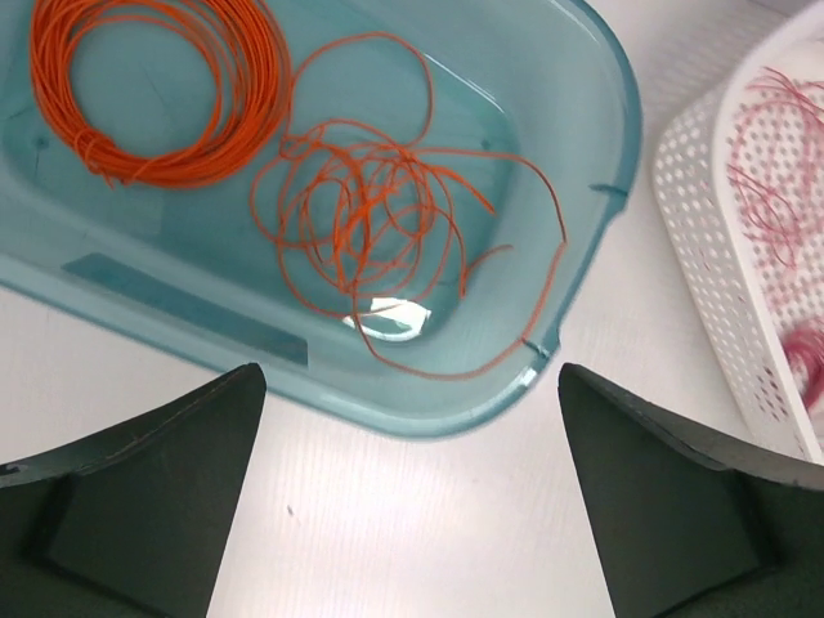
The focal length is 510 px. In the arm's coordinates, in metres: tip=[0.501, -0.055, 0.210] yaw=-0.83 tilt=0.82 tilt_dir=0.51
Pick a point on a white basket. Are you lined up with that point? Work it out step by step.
White basket: at (693, 192)
Where the gripper would land if lowered straight down: (343, 314)
Error right in the picture ≈ 0.221 m
Error up in the picture ≈ 0.081 m
Picture right, in the arm's axes = (cos(yaw), sin(yaw)) = (cos(-0.83), sin(-0.83)) = (0.675, -0.738)
Picture up, in the arm's axes = (-sin(yaw), cos(yaw)) = (0.738, 0.675)
Move = error right * picture right + error up * picture up = 0.221 * (0.675, -0.738) + 0.081 * (0.738, 0.675) = (0.209, -0.108) m
Target = tip + move = (0.501, -0.055) + (0.209, -0.108) = (0.710, -0.163) m
Distance to move = sqrt(0.209^2 + (-0.108)^2) = 0.235 m
Lined up (within 0.02 m)? 0.235 >= 0.02, so no
